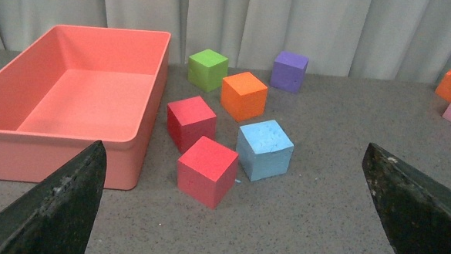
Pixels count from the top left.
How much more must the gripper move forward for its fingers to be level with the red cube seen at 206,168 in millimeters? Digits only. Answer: 214
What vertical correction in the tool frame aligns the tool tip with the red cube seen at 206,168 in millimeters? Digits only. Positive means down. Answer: 204
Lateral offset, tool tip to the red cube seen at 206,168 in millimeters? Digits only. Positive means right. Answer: -5
